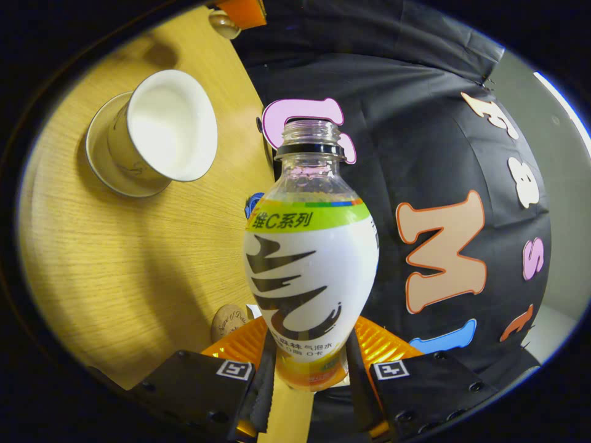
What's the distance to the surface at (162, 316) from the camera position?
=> 12.5 centimetres.
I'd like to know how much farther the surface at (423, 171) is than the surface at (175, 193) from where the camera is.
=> 34.1 centimetres.
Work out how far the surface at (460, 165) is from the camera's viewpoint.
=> 49.8 centimetres.
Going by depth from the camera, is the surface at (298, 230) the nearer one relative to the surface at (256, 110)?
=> Yes.
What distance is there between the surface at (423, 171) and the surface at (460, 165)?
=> 17.8 centimetres.
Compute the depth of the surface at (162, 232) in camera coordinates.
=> 15.8 centimetres.
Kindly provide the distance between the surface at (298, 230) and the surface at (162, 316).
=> 16.0 centimetres.
